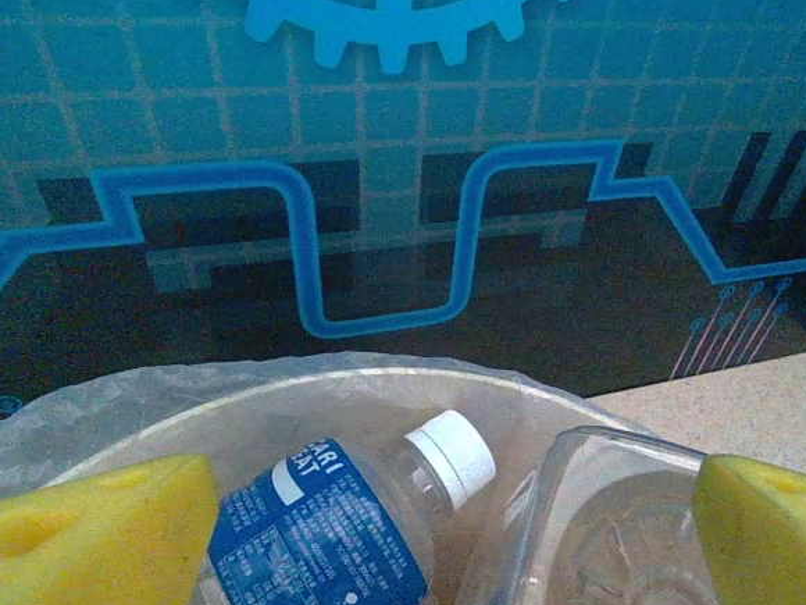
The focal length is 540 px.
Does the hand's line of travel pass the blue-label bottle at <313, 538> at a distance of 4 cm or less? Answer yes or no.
no
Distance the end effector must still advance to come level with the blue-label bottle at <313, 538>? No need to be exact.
3 cm
